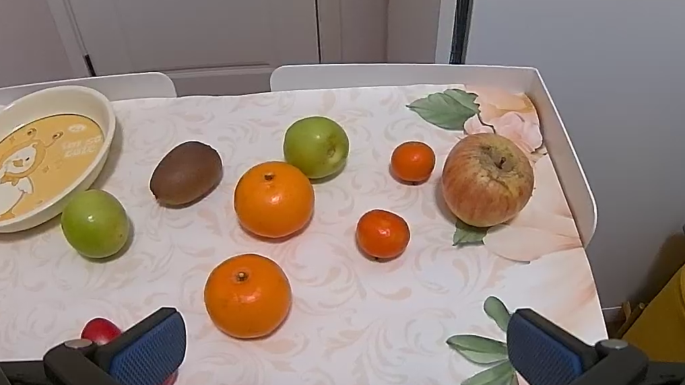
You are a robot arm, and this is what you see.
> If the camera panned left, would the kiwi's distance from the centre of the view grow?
No.
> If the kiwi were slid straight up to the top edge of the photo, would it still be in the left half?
Yes.
